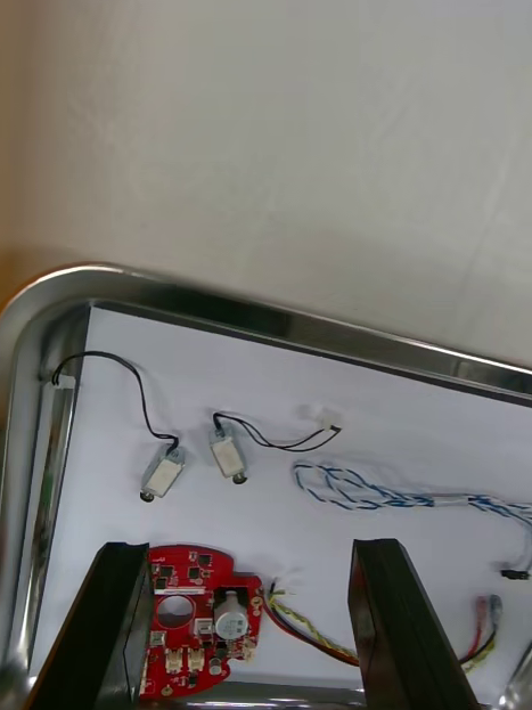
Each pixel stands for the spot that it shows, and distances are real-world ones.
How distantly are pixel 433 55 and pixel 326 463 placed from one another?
0.565 ft

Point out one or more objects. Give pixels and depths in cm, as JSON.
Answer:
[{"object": "circuit board", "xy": [193, 631], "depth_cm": 23.1}]

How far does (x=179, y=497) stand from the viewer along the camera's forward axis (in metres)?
0.21

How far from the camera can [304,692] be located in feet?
0.90

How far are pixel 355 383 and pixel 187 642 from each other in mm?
161

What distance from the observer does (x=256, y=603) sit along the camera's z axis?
234 mm

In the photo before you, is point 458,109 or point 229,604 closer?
point 458,109

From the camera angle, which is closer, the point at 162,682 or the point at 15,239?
the point at 15,239

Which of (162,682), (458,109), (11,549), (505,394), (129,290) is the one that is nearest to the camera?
(129,290)

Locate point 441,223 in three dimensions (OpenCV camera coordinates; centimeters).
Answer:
(7.2, -5.4, 18.2)

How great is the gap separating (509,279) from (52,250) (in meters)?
0.19

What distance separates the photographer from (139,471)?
201 mm

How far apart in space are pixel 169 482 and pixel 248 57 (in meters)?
0.17

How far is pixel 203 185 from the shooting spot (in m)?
0.16

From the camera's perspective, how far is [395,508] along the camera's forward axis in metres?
0.23

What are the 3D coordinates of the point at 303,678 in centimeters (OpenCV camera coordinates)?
(2.3, 19.6, 27.3)

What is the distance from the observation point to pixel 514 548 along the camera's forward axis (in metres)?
0.26

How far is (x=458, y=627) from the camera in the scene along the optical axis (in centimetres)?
27.7
